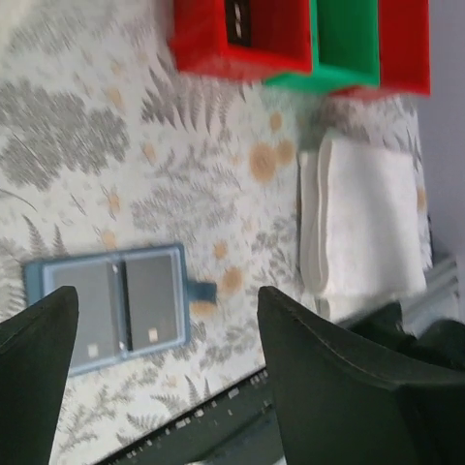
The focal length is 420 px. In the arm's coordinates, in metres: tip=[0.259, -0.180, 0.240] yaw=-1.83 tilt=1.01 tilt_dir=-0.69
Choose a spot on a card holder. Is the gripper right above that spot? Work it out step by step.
Card holder: at (129, 283)
Where the gripper would land: (18, 261)
Gap right in the picture ≈ 0.097 m
Gap up in the picture ≈ -0.022 m
Picture right, in the arm's axes = (cos(yaw), sin(yaw)) = (cos(-1.83), sin(-1.83)) = (-0.256, -0.967)
Picture up, in the arm's axes = (-sin(yaw), cos(yaw)) = (0.967, -0.256)
Move = gap right × picture right + gap up × picture up = 0.097 × (-0.256, -0.967) + (-0.022) × (0.967, -0.256) = (-0.046, -0.088) m
Target = tip + move = (0.259, -0.180) + (-0.046, -0.088) = (0.213, -0.268) m
Length of the move = √((-0.046)² + (-0.088)²) = 0.099 m
Lined up (within 0.02 m)? 0.099 ≥ 0.02, so no
